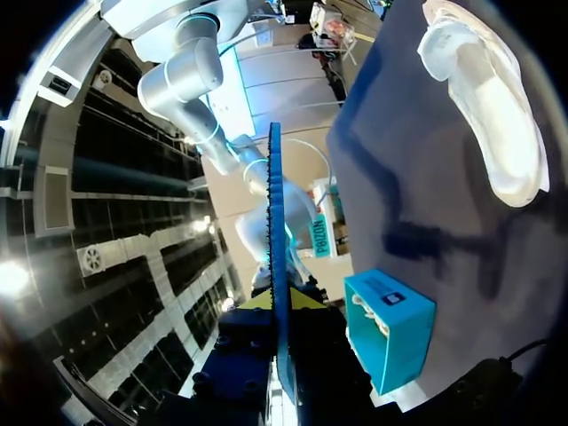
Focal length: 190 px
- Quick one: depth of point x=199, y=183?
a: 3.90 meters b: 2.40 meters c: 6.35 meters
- c: 6.35 meters
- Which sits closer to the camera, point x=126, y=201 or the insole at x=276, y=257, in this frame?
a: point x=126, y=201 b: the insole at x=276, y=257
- b: the insole at x=276, y=257
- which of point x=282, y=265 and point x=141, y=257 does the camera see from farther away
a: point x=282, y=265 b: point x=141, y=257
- b: point x=141, y=257
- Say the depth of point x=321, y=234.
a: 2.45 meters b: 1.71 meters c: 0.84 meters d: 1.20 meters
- b: 1.71 meters
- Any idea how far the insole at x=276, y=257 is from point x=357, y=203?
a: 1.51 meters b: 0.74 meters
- b: 0.74 meters
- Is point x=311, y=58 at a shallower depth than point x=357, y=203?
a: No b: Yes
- a: No
